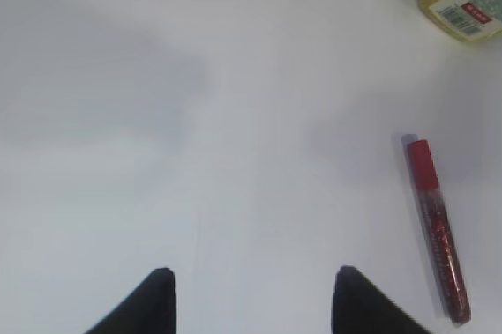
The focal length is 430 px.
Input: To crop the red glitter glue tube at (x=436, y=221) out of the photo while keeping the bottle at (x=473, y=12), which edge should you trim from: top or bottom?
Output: bottom
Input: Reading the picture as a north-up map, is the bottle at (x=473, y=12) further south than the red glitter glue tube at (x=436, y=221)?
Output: no
